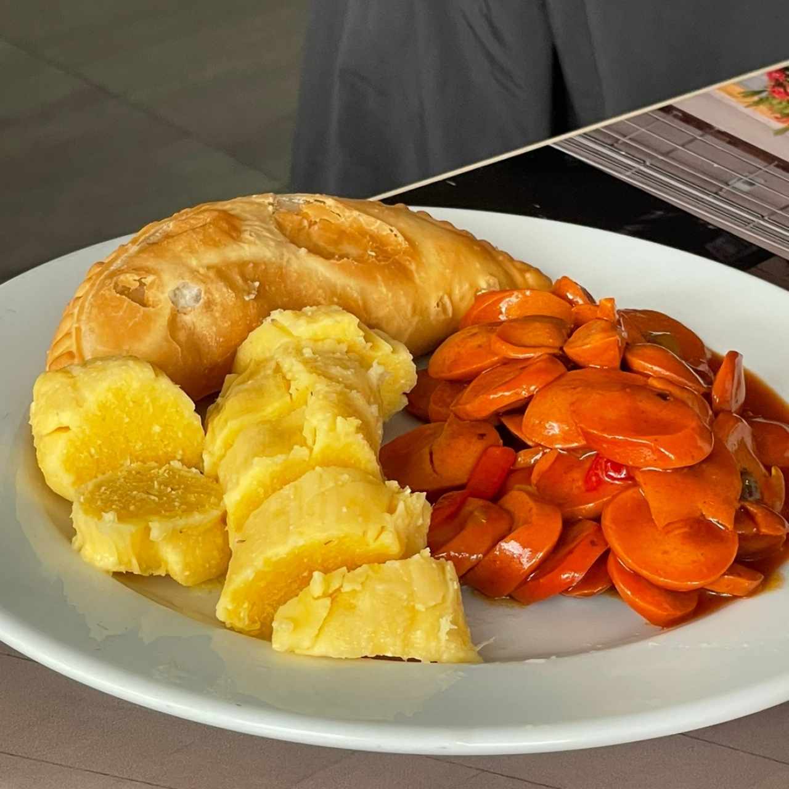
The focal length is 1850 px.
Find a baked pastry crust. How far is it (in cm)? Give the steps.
Pixel: (267, 273)
Edges: (66, 309), (535, 269)
Apparent size = √((535 − 66)² + (309 − 269)²) = 471 px
Real size ≈ 15.5 cm
Distance from the camera = focal length × real size ÷ apparent size = 1850 × 15.5 ÷ 471 = 60.9 cm
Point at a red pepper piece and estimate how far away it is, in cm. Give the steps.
Pixel: (490, 472)
Edges: (474, 496), (508, 447)
Apparent size = √((508 − 474)² + (496 − 447)²) = 60 px
Real size ≈ 1.8 cm
Distance from the camera = focal length × real size ÷ apparent size = 1850 × 1.8 ÷ 60 = 55.5 cm
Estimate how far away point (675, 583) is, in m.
0.51
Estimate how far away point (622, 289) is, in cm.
66.0
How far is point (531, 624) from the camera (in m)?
0.52
